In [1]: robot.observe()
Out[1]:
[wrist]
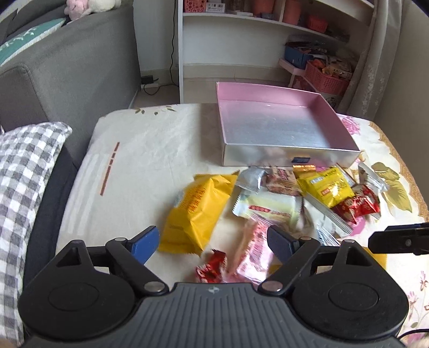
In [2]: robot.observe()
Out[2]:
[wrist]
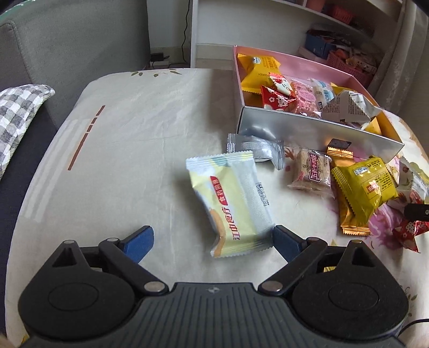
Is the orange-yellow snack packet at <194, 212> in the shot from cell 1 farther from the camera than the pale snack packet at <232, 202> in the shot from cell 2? yes
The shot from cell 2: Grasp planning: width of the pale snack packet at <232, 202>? 4.6cm
